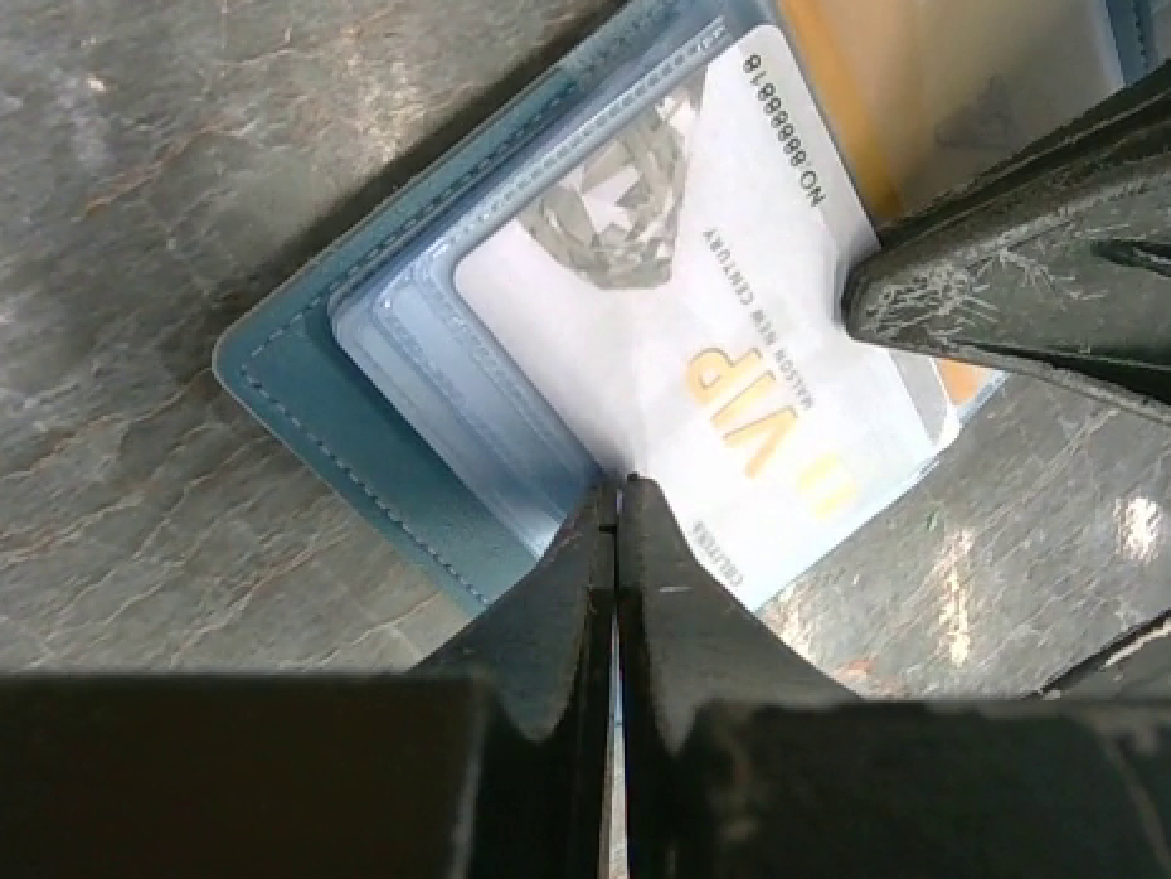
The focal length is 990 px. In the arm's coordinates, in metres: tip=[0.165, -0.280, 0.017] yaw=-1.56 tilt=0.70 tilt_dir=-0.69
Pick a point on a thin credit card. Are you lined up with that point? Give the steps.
Thin credit card: pixel (661, 290)
Spot straight below the gripper: (584, 483)
Offset right in the image ≈ 0.007 m
Offset up in the image ≈ 0.033 m
Image right, in the arm's axes = (cos(yaw), sin(yaw)) = (cos(-1.56), sin(-1.56)) = (0.011, -1.000)
Image up, in the arm's axes = (-sin(yaw), cos(yaw)) = (1.000, 0.011)
Move = offset right × image right + offset up × image up = 0.007 × (0.011, -1.000) + 0.033 × (1.000, 0.011) = (0.033, -0.007) m
Target = tip + move = (0.165, -0.280) + (0.033, -0.007) = (0.198, -0.287) m
Length of the move = √(0.033² + (-0.007)²) = 0.034 m
Lined up (within 0.02 m)? 0.034 ≥ 0.02, so no
